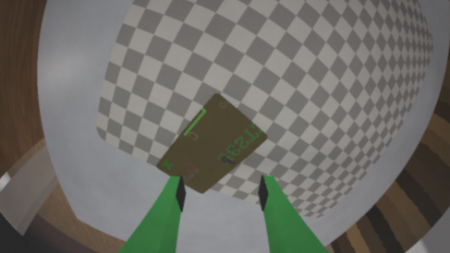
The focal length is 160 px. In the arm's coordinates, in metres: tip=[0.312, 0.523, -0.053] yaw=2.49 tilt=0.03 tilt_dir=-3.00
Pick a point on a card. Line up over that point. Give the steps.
Card: at (212, 145)
Spot straight below the gripper: (220, 154)
Offset right in the image ≈ -0.007 m
Offset up in the image ≈ 0.010 m
Image right, in the arm's axes = (cos(yaw), sin(yaw)) = (cos(2.49), sin(2.49)) = (-0.795, 0.606)
Image up, in the arm's axes = (-sin(yaw), cos(yaw)) = (-0.606, -0.795)
Move = offset right × image right + offset up × image up = -0.007 × (-0.795, 0.606) + 0.010 × (-0.606, -0.795) = (0.000, -0.012) m
New position = tip + move = (0.312, 0.523) + (0.000, -0.012) = (0.312, 0.511) m
Distance to move = √(0.000² + (-0.012)²) = 0.012 m
Lined up before moving (within 0.02 m)? 0.012 < 0.02, so yes
